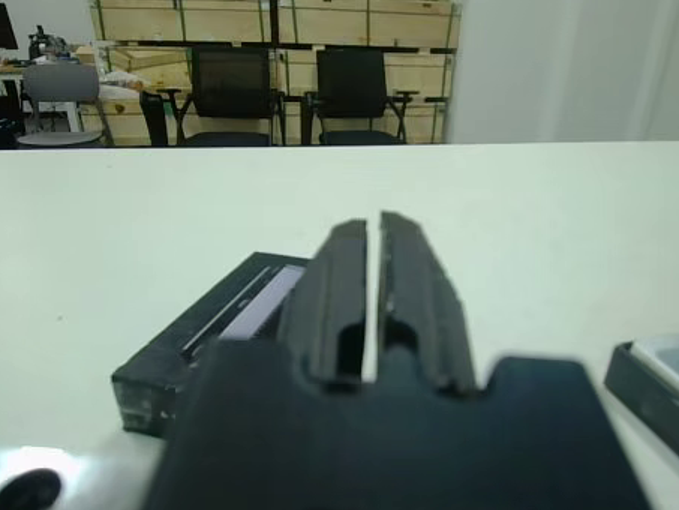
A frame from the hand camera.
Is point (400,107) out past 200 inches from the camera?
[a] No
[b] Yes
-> a
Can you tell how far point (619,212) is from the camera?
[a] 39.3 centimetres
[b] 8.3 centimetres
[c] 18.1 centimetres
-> a
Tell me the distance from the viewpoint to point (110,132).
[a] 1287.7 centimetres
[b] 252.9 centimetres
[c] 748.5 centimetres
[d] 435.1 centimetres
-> b
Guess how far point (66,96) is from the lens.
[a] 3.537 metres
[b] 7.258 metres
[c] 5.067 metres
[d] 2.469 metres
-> d
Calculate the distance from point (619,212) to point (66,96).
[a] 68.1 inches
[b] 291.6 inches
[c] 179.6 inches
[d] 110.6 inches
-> d
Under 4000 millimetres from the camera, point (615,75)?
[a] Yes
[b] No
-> a
